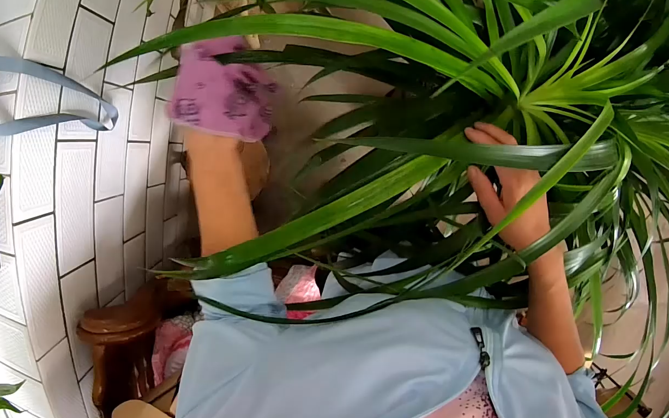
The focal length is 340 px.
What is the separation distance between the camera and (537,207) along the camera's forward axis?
315mm

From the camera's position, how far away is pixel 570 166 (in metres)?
0.175

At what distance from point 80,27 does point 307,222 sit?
618 millimetres

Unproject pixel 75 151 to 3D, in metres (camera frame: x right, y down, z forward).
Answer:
(-0.520, -0.132, 0.532)

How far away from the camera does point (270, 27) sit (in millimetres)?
216

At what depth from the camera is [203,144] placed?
0.324 metres

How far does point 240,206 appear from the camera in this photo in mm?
350

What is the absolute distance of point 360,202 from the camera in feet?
0.991

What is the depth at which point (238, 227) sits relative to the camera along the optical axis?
351 mm

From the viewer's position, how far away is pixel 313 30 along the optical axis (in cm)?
22.4

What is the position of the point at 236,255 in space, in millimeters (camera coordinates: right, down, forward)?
(-97, 46, 322)

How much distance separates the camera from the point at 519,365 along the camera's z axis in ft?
0.742

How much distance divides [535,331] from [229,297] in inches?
14.02

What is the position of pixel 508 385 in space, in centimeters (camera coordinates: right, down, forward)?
(14.2, 13.1, 21.0)

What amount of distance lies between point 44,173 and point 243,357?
0.521m

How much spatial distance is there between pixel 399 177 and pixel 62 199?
2.022 ft

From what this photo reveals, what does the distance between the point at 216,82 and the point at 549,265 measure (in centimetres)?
40.0
